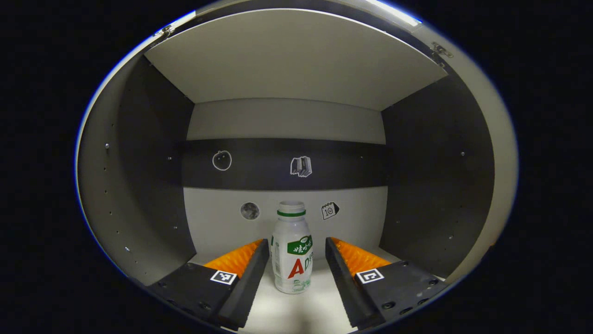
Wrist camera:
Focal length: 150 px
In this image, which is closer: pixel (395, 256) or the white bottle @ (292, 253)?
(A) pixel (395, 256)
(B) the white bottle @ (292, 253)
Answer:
B
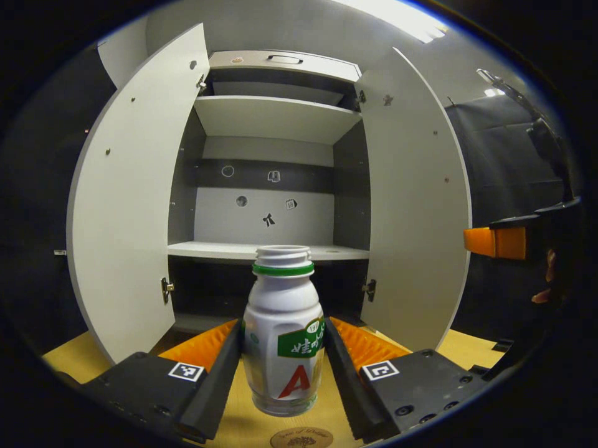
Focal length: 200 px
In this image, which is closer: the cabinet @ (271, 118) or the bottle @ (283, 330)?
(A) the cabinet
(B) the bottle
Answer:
B
